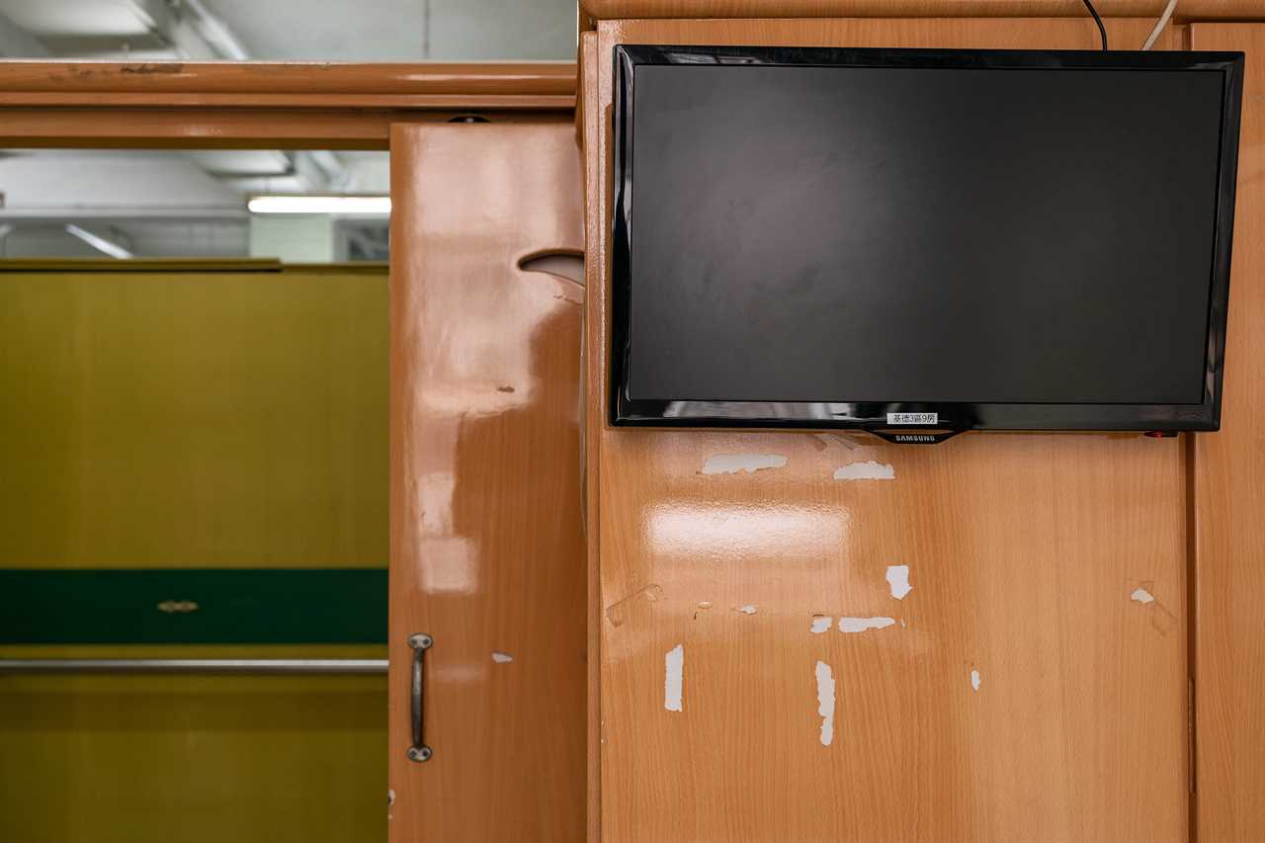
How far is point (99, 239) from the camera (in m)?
4.766
